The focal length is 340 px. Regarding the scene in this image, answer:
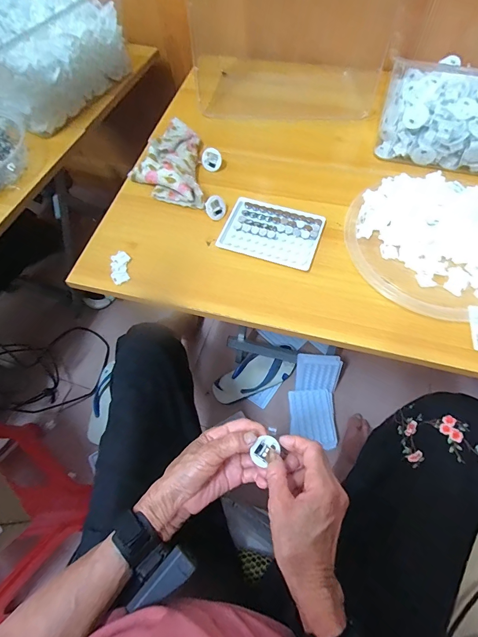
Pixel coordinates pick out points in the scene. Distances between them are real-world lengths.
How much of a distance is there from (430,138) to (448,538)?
49.6cm

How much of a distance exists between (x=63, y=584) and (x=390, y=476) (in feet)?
1.163

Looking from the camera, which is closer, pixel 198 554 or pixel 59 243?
pixel 198 554

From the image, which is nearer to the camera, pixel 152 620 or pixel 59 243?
pixel 152 620

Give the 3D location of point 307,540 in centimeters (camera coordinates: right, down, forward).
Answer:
(5.9, 19.4, 29.4)

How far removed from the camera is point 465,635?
428 mm

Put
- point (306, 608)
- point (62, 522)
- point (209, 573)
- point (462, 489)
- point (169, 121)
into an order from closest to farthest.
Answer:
point (306, 608) < point (462, 489) < point (209, 573) < point (169, 121) < point (62, 522)

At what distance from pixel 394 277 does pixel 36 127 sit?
0.583 metres

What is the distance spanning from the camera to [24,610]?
292 mm

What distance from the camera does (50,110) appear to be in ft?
1.734

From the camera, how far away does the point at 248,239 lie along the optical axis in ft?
1.499

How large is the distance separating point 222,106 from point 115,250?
1.296 ft

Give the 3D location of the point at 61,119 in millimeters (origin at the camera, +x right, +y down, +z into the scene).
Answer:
(-291, -327, 553)

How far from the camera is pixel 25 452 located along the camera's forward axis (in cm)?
74.3

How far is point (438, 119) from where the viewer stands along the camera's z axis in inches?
18.03

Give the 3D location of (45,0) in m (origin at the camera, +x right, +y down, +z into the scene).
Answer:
(-0.319, -0.524, 0.553)

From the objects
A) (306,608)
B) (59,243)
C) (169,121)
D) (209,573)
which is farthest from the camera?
(59,243)

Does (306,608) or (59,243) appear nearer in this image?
(306,608)

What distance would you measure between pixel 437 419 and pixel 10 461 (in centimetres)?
82.4

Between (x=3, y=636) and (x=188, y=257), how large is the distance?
41.0 cm

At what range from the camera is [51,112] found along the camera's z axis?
532 millimetres

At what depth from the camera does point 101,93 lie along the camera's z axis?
0.587 meters

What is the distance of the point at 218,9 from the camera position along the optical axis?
0.595 meters
